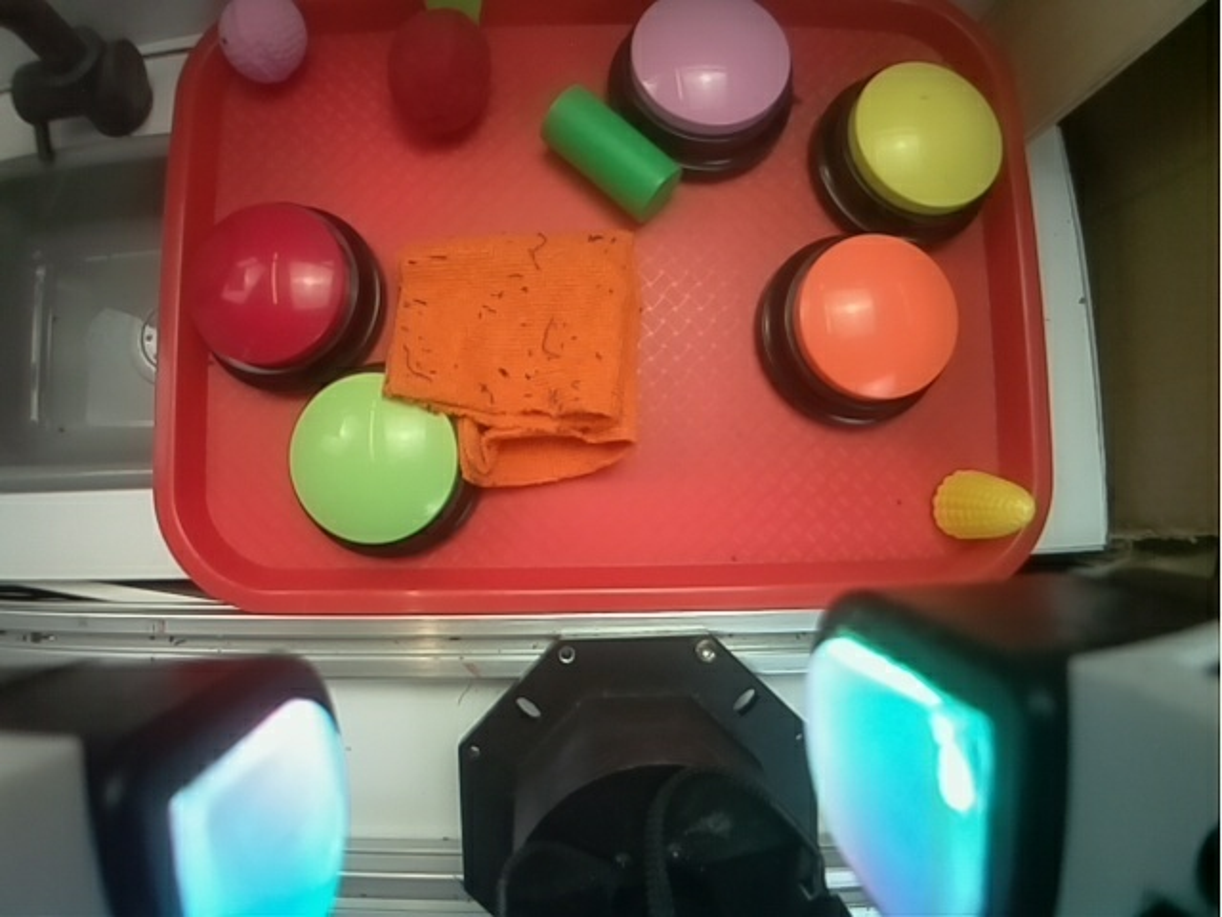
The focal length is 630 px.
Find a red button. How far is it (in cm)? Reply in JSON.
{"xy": [273, 289], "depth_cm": 25.6}
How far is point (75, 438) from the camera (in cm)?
28.4
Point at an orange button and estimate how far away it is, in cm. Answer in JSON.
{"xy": [873, 316], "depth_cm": 26.2}
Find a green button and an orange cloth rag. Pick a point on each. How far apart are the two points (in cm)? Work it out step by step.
Green button: pixel (375, 459), depth ≈ 25.3 cm
Orange cloth rag: pixel (520, 352), depth ≈ 27.2 cm
Difference in the image plane ≈ 7.3 cm
Depth difference = 27.2 − 25.3 = 1.9 cm
Distance = √(difference in the image plane² + depth difference²) = √(7.3² + 1.9²) = 7.5 cm
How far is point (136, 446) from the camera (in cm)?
28.5
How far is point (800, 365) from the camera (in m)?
0.273
